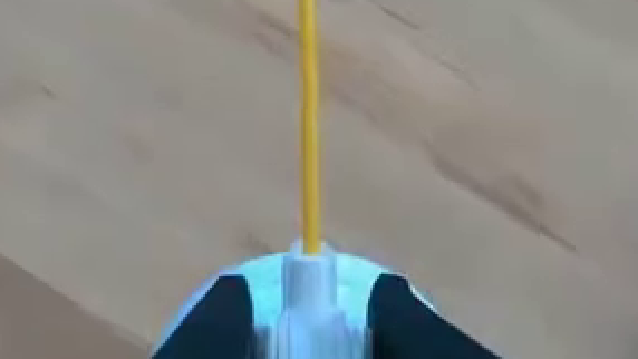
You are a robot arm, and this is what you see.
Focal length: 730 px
For this image, determine the depth of the spot at pixel <605, 45>. Answer in cm.
34.7
how far the spot at pixel <413, 259> from the spot at pixel <128, 108>
Answer in cm.
14.8
Kindly provide the distance between the spot at pixel <201, 10> and the spot at pixel <94, 275>. Answer in cm.
13.3
Quick one: depth of the spot at pixel <413, 259>? Answer in cm.
32.6
Could you estimate how far the spot at pixel <128, 108> is from the camera? Answer in cm.
32.7
Tell me how far into the scene the spot at pixel <201, 10> sits, measured from the camera. Answer in cm.
33.6
I'd like to know the distance between the spot at pixel <99, 110> and the spot at pixel <605, 45>. Answer in cm.
23.7
